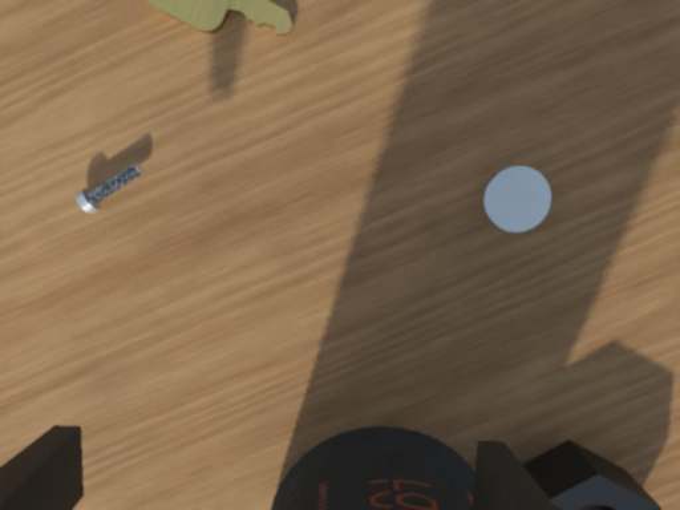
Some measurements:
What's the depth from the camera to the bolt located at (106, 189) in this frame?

about 15.6cm

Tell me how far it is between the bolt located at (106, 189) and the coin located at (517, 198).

about 12.3cm

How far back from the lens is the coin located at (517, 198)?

about 15.9cm

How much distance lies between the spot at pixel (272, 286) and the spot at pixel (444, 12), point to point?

about 9.6cm

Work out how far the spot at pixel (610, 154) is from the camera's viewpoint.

about 15.9cm

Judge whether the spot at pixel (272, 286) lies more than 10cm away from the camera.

yep

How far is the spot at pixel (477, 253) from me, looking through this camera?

about 16.4cm

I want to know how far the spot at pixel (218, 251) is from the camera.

about 16.4cm

